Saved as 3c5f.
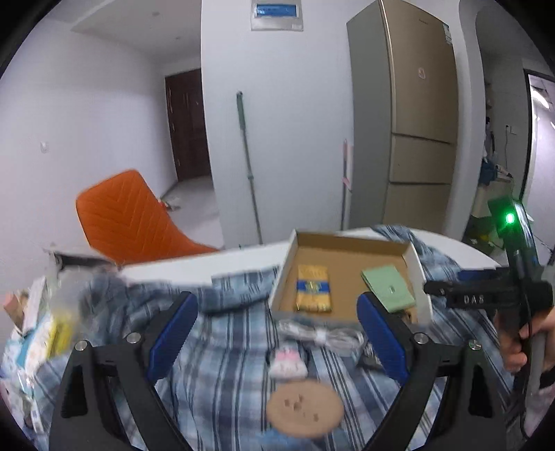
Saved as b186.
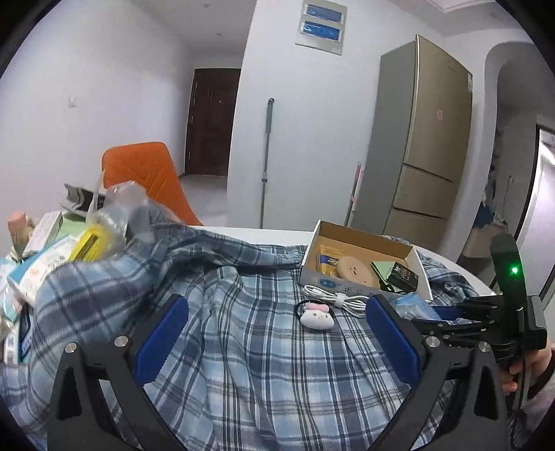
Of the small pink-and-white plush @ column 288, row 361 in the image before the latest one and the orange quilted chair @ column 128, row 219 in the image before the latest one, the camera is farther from the orange quilted chair.
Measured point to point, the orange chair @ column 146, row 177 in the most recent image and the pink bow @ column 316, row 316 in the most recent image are 80.1 centimetres apart.
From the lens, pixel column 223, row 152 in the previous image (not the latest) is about 124.5 centimetres away.
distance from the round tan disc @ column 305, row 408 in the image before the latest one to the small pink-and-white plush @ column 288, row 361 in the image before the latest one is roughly 6.5 centimetres
